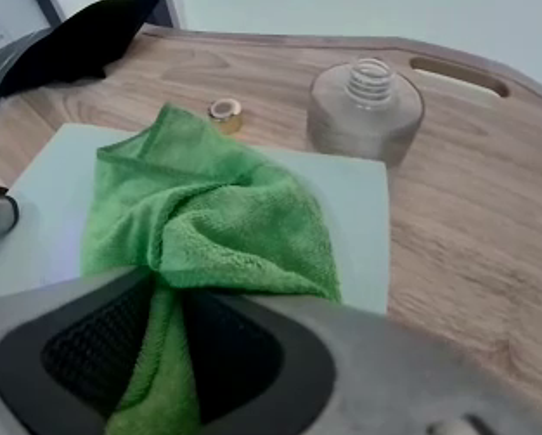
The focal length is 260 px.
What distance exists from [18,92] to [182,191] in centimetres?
49.7

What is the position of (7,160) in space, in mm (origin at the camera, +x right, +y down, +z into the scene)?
(-327, -53, 218)

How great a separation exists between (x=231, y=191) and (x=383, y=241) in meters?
0.071

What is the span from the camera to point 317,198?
134 mm

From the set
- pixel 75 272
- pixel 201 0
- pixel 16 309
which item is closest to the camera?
pixel 16 309

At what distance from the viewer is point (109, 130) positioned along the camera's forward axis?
156 millimetres

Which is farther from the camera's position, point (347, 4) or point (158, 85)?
point (347, 4)

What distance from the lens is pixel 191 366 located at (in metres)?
0.109

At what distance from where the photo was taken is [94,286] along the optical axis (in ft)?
0.251

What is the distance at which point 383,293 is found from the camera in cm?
11.5

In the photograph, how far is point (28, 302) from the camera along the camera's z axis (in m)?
0.057

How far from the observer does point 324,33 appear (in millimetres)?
638

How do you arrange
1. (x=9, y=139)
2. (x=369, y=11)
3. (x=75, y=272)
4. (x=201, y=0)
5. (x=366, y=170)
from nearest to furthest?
(x=75, y=272), (x=366, y=170), (x=9, y=139), (x=369, y=11), (x=201, y=0)

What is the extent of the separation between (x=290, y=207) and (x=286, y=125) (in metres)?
0.138

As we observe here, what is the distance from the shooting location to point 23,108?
0.268 metres

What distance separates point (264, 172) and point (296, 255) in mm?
40

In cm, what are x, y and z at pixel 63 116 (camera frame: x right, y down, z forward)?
(-26.8, -12.2, 25.2)

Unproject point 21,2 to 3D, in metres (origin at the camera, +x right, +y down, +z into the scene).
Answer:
(-1.208, -1.061, 0.617)

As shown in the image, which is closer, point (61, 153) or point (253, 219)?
point (253, 219)

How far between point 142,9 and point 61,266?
395mm

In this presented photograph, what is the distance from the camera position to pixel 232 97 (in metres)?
0.254

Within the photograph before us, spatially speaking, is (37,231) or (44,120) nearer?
(37,231)

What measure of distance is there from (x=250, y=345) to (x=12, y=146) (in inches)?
15.06
